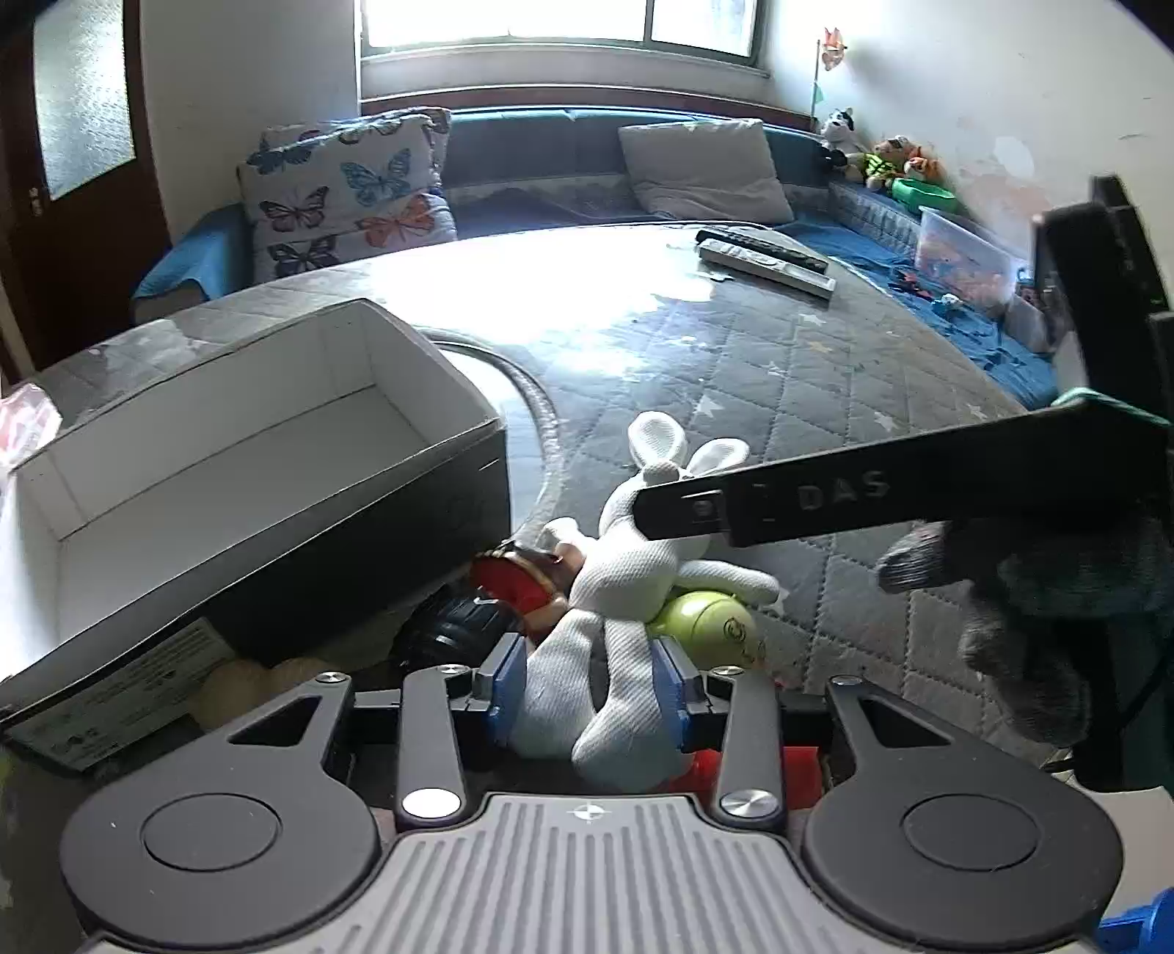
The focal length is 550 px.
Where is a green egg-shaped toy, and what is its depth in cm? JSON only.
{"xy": [709, 621], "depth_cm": 18.8}
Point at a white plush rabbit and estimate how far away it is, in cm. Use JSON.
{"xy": [632, 580], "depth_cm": 19.5}
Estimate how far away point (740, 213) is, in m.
1.68
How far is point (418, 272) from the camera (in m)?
0.51
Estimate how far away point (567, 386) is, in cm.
36.9
